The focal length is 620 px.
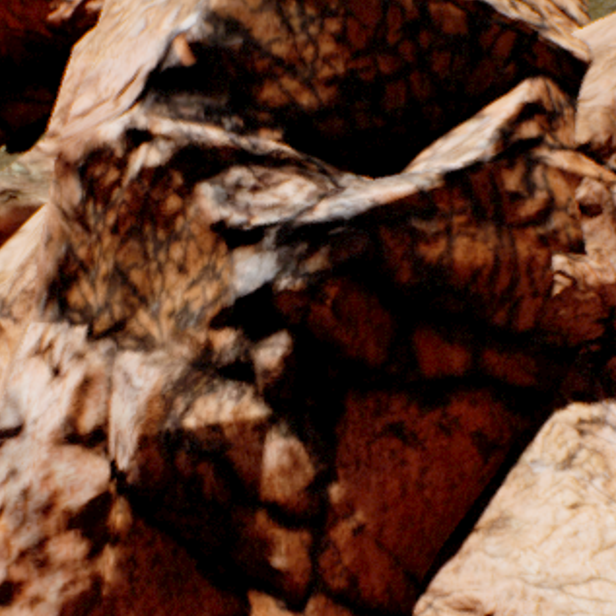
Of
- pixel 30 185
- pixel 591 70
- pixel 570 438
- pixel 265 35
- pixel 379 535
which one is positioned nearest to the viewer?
pixel 379 535

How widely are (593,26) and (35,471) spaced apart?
11425 millimetres

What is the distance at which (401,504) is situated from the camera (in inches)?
307

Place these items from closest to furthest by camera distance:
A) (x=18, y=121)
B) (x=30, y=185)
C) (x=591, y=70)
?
(x=591, y=70)
(x=30, y=185)
(x=18, y=121)

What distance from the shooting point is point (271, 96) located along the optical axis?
937 centimetres

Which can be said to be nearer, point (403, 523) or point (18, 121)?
point (403, 523)

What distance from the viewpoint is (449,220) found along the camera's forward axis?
8.20 meters

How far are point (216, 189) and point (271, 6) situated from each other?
3.10 meters

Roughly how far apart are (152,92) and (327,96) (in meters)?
2.53

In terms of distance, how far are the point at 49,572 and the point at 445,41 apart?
9.28 metres

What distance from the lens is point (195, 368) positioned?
26.4ft

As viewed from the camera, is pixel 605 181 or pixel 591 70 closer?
pixel 605 181

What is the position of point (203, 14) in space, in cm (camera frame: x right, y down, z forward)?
(-156, -416, 924)

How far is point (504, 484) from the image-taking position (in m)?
8.04

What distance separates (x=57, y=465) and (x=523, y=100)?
8184mm

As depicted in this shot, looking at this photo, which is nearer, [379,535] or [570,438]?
[379,535]

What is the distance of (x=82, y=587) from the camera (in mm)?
7489

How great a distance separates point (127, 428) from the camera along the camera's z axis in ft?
25.2

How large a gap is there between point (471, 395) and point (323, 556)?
283 centimetres

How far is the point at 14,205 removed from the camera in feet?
62.7

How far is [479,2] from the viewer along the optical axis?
10073 millimetres

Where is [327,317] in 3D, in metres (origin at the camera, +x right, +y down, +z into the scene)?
(0.20, 0.15, 7.59)

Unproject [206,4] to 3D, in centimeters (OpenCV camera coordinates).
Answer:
(-151, -431, 929)
